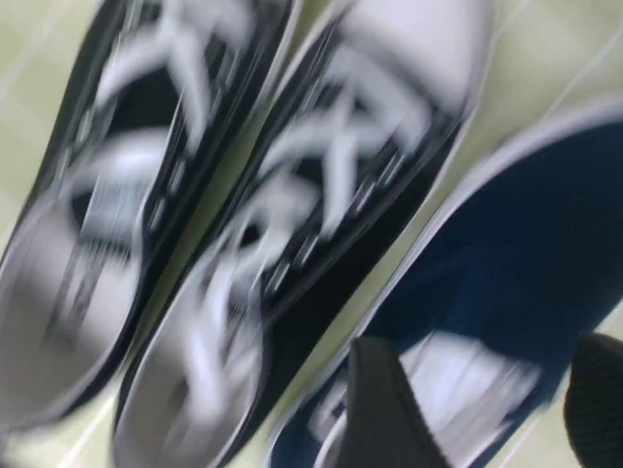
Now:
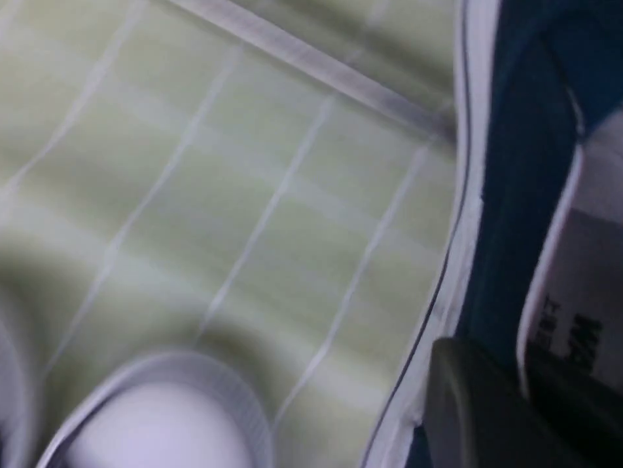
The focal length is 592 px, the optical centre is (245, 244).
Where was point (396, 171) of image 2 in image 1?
out of view
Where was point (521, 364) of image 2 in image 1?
on the gripper
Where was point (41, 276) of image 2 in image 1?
out of view
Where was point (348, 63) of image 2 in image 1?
out of view
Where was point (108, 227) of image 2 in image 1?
out of view
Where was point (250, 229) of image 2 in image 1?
out of view
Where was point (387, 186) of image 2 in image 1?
out of view
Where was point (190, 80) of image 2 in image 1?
out of view
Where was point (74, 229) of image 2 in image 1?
out of view
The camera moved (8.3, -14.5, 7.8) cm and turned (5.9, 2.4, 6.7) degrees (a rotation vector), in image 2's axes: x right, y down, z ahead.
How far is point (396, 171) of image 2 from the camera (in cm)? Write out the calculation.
In image 1: out of view, so can't triangulate
Depth by eye ≈ 27.6 cm
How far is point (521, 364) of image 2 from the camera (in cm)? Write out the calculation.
In image 1: it moves with the camera, so can't triangulate
Depth by eye ≈ 9.7 cm
